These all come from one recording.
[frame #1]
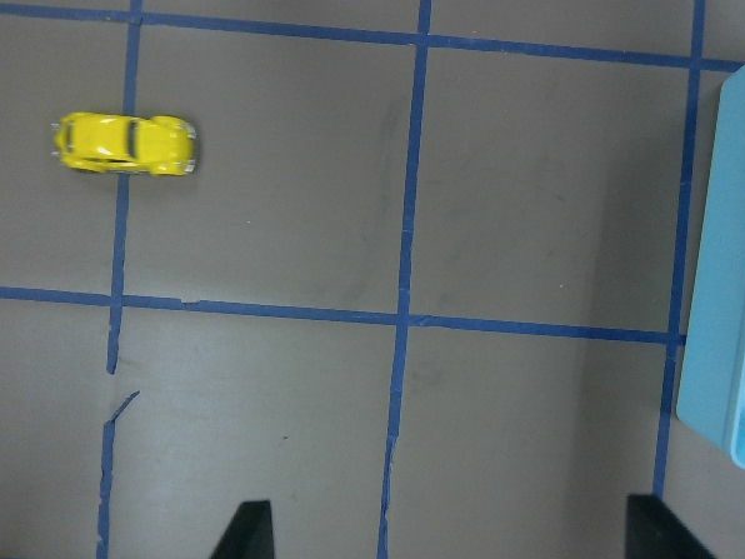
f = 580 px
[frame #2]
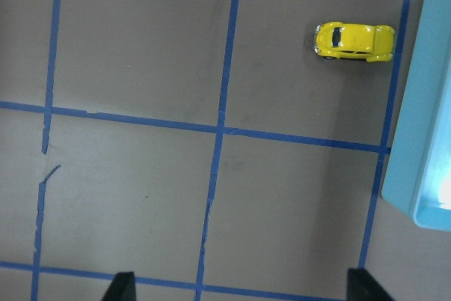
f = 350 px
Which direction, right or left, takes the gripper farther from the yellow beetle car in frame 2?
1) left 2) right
1) left
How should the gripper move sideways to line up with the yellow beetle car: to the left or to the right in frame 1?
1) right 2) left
2) left
